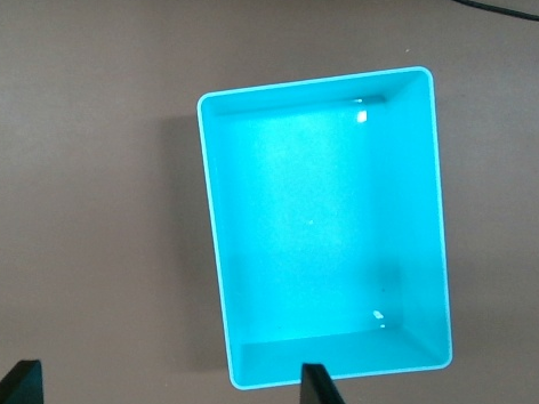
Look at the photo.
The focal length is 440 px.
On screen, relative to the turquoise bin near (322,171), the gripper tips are lower.
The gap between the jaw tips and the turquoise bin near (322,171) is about 43 centimetres.
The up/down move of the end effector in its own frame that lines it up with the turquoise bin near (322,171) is 7 centimetres up.
